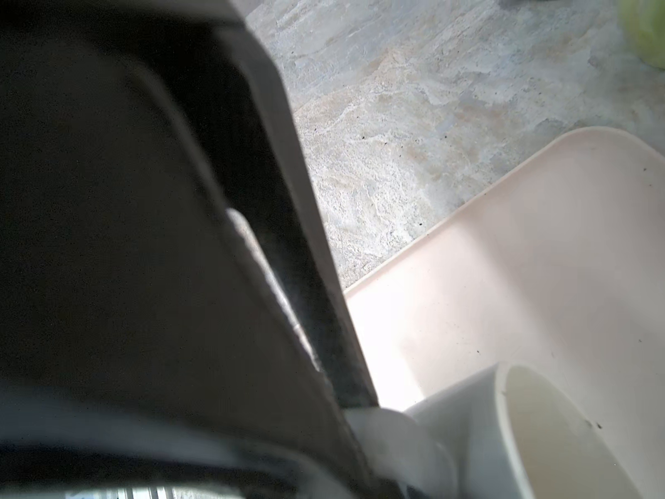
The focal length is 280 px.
Input: Range to the spot at pixel (354, 139)?
Output: 307 millimeters
Input: Tell me how far into the scene the spot at pixel (651, 221) sits, measured from the camera.
Output: 206 millimeters
Input: Of the two, the spot at pixel (293, 401) and the spot at pixel (424, 288), which one is farther back?
Output: The spot at pixel (424, 288)
Input: I need to know if the spot at pixel (645, 324) is closer than 300 millimeters to the camera. Answer yes or no.
Output: Yes
Input: So how far is the spot at pixel (651, 221) from the spot at pixel (648, 85)?
Output: 109 millimeters
Input: The spot at pixel (615, 247) — depth?
Output: 208 millimeters
